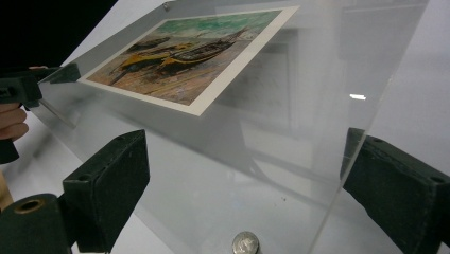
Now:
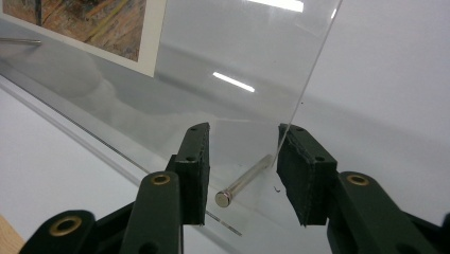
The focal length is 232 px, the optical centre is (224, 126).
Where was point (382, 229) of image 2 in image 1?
on the gripper
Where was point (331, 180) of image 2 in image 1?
on the gripper
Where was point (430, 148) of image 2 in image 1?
out of view
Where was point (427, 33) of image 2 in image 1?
out of view
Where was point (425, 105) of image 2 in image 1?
out of view
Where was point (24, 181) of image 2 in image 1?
out of view
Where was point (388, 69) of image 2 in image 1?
out of view
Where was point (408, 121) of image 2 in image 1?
out of view
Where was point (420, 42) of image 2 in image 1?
out of view
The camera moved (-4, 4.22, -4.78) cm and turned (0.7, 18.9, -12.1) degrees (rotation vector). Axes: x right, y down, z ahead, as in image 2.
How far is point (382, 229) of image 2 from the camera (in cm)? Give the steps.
Match in image 1: it moves with the camera, so can't triangulate
Depth by eye ≈ 5.1 cm
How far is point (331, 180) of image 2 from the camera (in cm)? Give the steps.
Match in image 1: it moves with the camera, so can't triangulate
Depth by eye ≈ 7.3 cm
